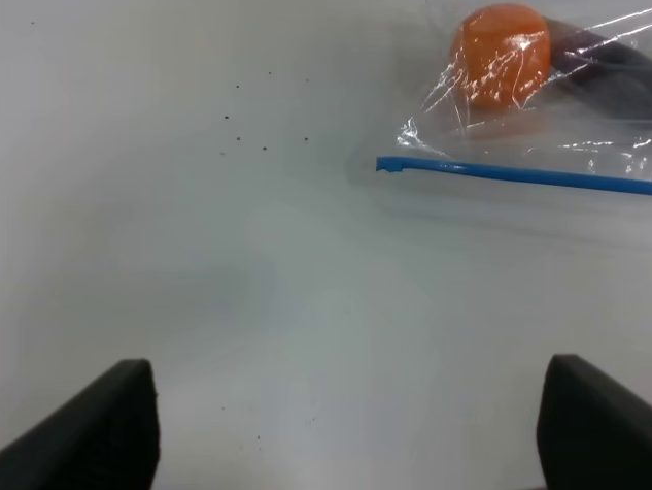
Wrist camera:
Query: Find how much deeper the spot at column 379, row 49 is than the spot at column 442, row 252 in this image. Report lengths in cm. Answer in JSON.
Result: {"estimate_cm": 13}
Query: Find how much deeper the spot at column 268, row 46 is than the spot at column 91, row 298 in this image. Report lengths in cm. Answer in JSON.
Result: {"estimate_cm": 14}
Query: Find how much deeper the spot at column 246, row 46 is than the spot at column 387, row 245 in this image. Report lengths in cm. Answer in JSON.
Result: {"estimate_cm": 13}
